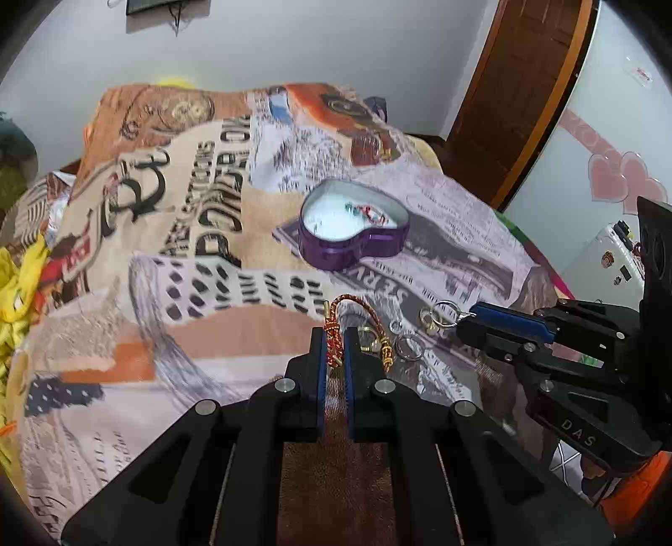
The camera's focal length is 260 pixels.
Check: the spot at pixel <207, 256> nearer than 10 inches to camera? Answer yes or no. yes
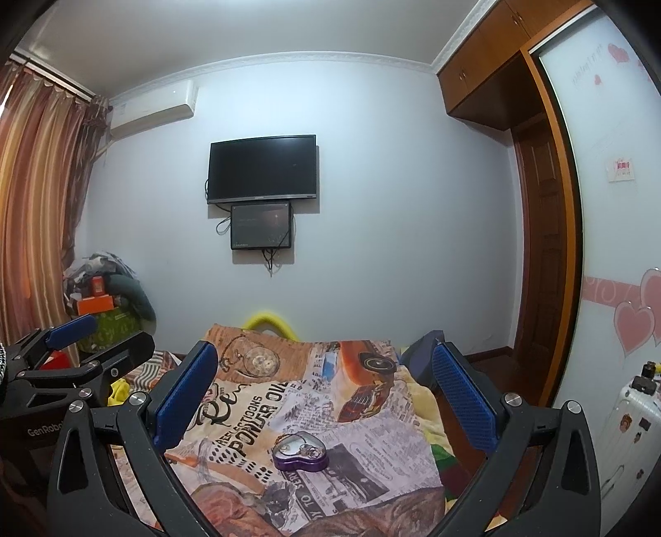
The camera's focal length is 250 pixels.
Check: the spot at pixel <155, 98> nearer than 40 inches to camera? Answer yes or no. no
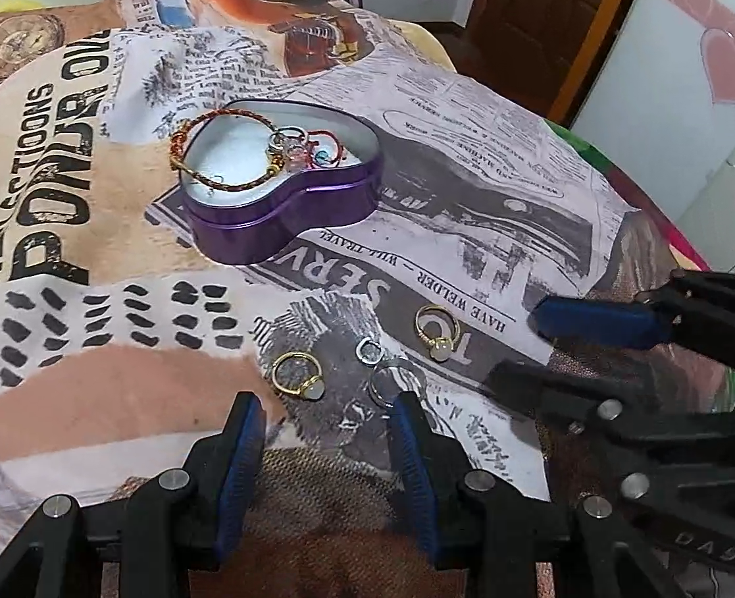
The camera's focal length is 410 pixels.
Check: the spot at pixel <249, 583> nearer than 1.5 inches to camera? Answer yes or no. no
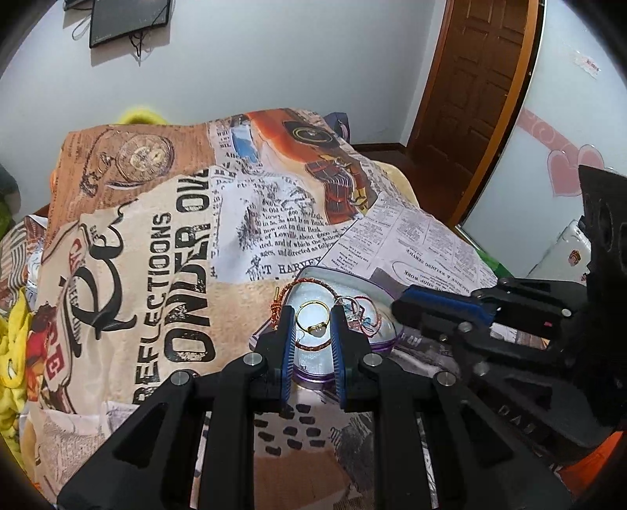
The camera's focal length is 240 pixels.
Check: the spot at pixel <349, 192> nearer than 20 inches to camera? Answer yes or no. yes
